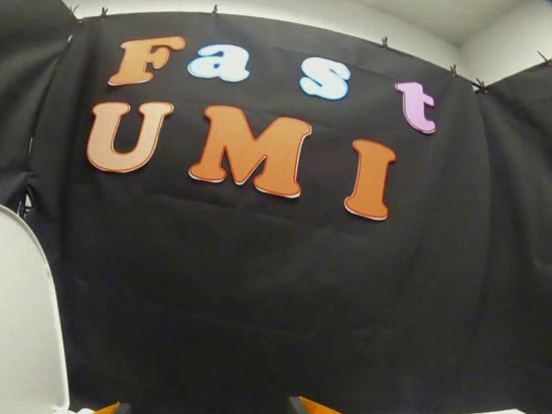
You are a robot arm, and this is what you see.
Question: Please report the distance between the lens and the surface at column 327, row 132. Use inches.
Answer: ~44.4 in.

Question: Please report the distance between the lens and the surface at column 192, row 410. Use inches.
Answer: ~36.0 in.

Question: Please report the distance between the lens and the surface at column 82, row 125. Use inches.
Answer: ~43.6 in.

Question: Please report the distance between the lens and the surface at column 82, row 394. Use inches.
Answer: ~36.2 in.

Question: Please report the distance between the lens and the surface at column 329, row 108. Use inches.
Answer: ~45.5 in.

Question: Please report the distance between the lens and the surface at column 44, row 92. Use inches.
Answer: ~44.5 in.

